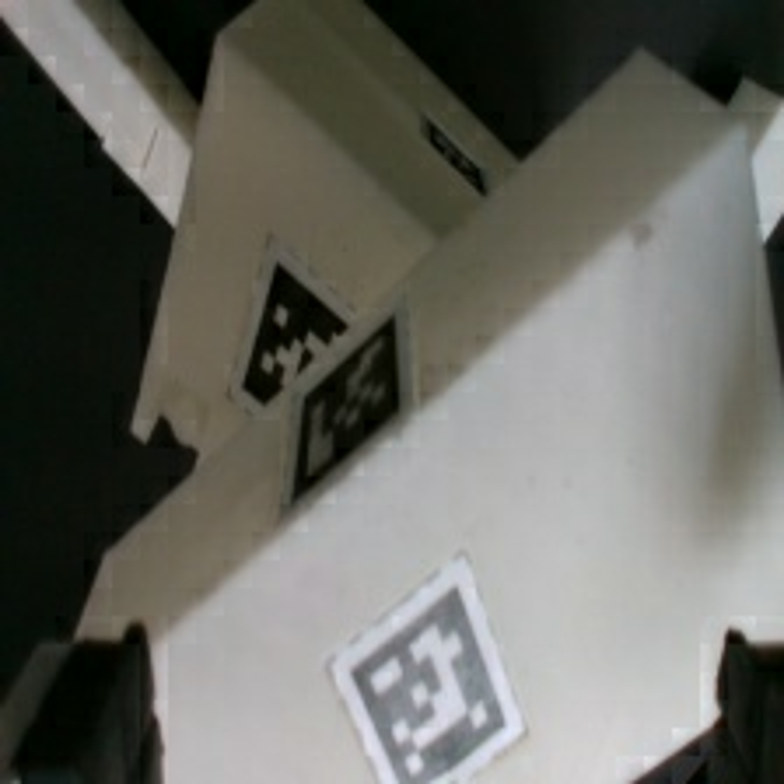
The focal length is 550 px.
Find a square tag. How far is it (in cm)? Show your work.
Position in the image: (428, 694)
Endpoints: (348, 708), (497, 656)
Apparent size = sqrt((497 - 348)^2 + (708 - 656)^2) = 158 px
Real size ≈ 2.6 cm
Distance from the camera = focal length * real size / apparent size = 550 * 2.6 / 158 = 9.1 cm
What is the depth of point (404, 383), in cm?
8.6
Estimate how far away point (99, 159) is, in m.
0.241
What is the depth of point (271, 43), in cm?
11.9
